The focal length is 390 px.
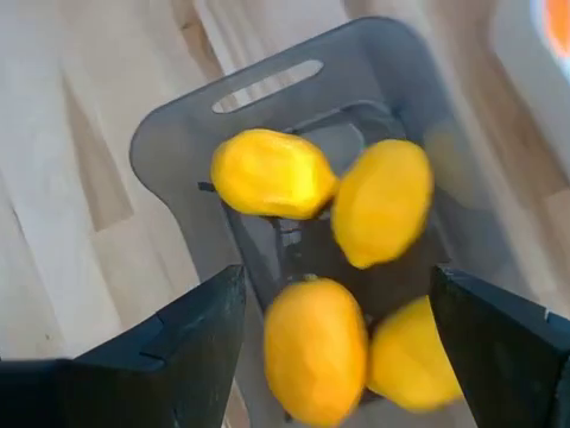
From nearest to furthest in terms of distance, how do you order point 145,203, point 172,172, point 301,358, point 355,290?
point 301,358, point 172,172, point 355,290, point 145,203

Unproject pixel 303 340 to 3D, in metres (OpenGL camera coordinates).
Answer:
(0.009, -0.061, -0.185)

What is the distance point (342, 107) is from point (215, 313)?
19.0 cm

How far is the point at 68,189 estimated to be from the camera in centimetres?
27.3

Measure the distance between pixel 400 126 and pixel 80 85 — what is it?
0.219m

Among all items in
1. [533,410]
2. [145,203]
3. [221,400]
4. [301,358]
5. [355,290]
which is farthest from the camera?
[145,203]

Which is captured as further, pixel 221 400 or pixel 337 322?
pixel 337 322

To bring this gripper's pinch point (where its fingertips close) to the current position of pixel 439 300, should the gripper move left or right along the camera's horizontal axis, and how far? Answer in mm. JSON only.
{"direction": "right", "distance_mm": 23}

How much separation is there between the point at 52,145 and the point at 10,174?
3.8 centimetres

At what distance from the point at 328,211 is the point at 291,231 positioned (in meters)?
0.026

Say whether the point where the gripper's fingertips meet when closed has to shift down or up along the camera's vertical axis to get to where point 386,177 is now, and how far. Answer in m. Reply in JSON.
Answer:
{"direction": "up", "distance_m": 0.036}

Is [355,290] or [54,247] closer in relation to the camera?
[355,290]

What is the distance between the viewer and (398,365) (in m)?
0.185

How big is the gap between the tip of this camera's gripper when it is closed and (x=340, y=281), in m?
0.131

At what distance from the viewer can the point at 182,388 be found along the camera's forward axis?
0.063 metres

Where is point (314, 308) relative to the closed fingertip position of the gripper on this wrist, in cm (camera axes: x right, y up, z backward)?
(-0.3, -2.7, -8.0)

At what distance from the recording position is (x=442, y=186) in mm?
227

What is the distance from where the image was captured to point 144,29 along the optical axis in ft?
0.870

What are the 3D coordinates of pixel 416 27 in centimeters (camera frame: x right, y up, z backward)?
(8.1, 11.5, -23.2)

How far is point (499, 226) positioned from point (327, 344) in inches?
4.95

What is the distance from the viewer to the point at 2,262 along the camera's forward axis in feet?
0.920

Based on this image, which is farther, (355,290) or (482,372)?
(355,290)

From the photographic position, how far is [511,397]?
0.226 feet

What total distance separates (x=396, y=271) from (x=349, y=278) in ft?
0.093

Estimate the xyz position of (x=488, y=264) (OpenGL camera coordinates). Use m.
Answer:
(0.121, -0.030, -0.221)

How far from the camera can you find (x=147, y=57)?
0.264 m

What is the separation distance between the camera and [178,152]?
20.3cm
